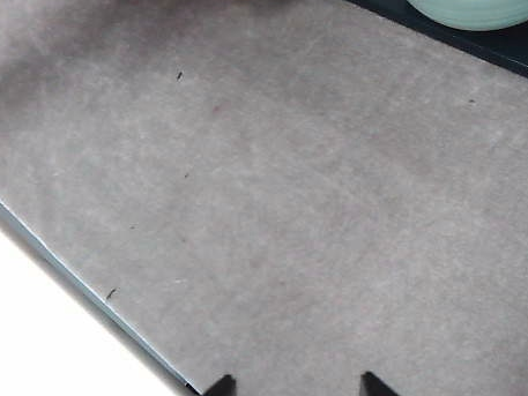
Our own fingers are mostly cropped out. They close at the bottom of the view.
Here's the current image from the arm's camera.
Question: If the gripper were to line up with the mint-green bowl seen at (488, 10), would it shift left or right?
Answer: right

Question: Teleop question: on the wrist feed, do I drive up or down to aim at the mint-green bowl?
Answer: up

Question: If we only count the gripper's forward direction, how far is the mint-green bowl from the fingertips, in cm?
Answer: 17.0

